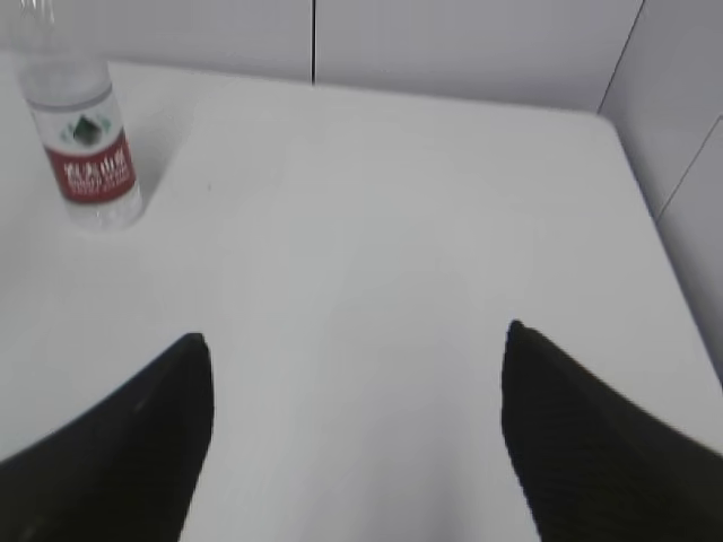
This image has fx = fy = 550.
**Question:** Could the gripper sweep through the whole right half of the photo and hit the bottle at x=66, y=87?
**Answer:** no

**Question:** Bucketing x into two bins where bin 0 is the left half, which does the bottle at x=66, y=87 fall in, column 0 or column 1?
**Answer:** column 0

